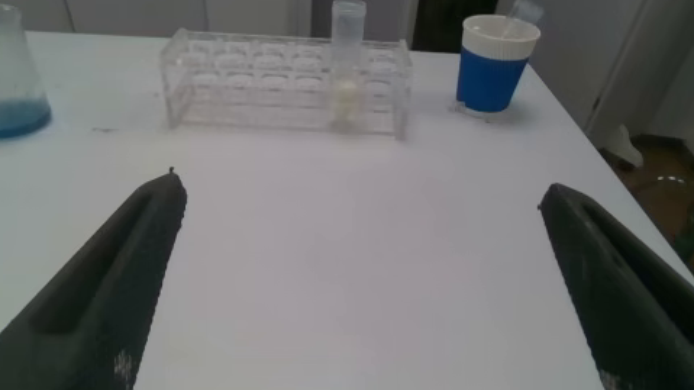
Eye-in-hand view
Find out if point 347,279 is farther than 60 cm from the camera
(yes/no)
no
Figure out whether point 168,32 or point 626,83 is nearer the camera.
point 168,32
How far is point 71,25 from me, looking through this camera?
about 133.7 cm
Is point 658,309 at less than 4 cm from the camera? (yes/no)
no
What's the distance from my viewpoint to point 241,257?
about 33.4 cm
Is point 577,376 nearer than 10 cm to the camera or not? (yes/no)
no
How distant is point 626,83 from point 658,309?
about 176.9 cm
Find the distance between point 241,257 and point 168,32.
about 123.3 cm
